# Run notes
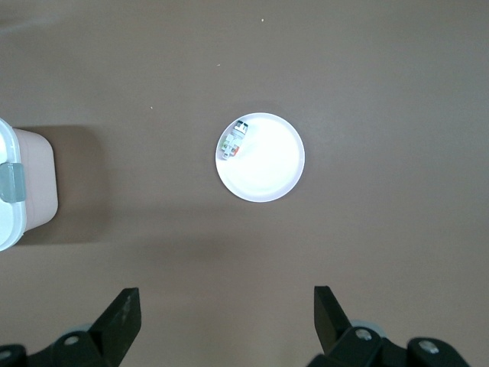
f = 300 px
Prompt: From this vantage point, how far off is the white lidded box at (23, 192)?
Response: 49.6cm.

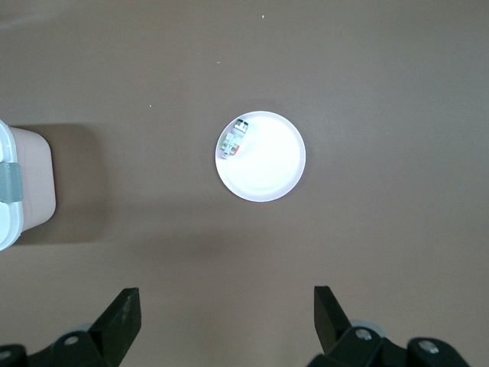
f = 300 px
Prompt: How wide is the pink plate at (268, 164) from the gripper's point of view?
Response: 18.4cm.

